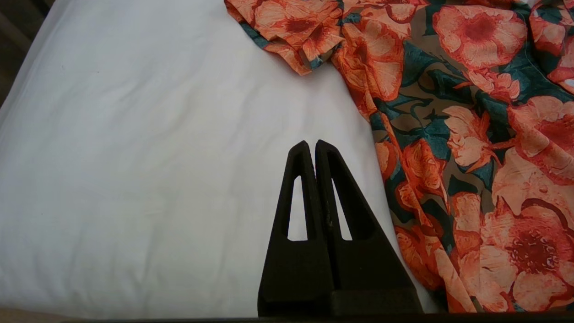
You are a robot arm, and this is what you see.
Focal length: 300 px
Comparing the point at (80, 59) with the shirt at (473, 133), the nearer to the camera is the shirt at (473, 133).
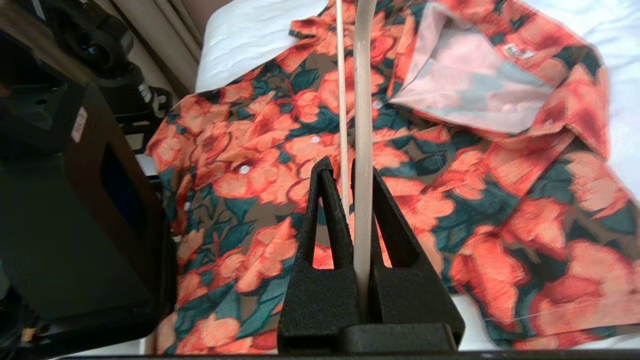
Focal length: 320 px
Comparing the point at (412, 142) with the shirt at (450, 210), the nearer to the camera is the shirt at (450, 210).
